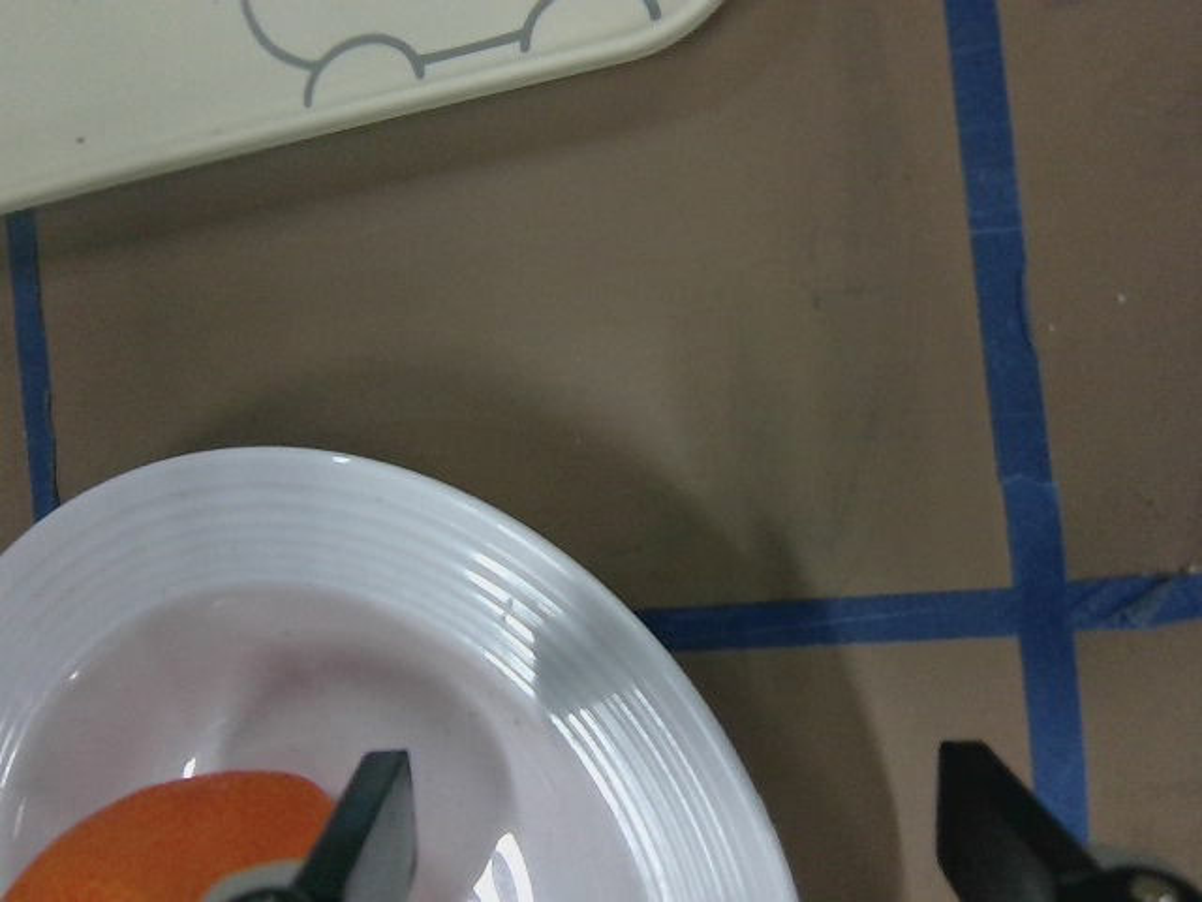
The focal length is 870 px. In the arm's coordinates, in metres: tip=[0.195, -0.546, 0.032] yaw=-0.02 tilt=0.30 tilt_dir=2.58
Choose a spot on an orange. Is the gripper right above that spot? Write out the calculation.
Orange: pixel (173, 837)
Going straight down, the gripper lands at: (672, 760)
Error right in the image ≈ -0.096 m
Error up in the image ≈ -0.015 m
Image right, in the arm's axes = (cos(yaw), sin(yaw)) = (cos(-0.02), sin(-0.02)) = (1.000, -0.020)
Image up, in the arm's axes = (-sin(yaw), cos(yaw)) = (0.020, 1.000)
Move = error right × image right + error up × image up = -0.096 × (1.000, -0.020) + (-0.015) × (0.020, 1.000) = (-0.096, -0.013) m
Target = tip + move = (0.195, -0.546) + (-0.096, -0.013) = (0.099, -0.559) m
Length of the move = √((-0.096)² + (-0.013)²) = 0.097 m
Lined up (within 0.02 m)? 0.097 ≥ 0.02, so no
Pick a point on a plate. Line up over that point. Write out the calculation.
Plate: pixel (286, 609)
Going straight down, the gripper lands at: (672, 760)
Error right in the image ≈ -0.088 m
Error up in the image ≈ 0.025 m
Image right, in the arm's axes = (cos(yaw), sin(yaw)) = (cos(-0.02), sin(-0.02)) = (1.000, -0.020)
Image up, in the arm's axes = (-sin(yaw), cos(yaw)) = (0.020, 1.000)
Move = error right × image right + error up × image up = -0.088 × (1.000, -0.020) + 0.025 × (0.020, 1.000) = (-0.087, 0.027) m
Target = tip + move = (0.195, -0.546) + (-0.087, 0.027) = (0.108, -0.519) m
Length of the move = √((-0.087)² + 0.027²) = 0.091 m
Lined up before moving (within 0.02 m)? 0.091 ≥ 0.02, so no
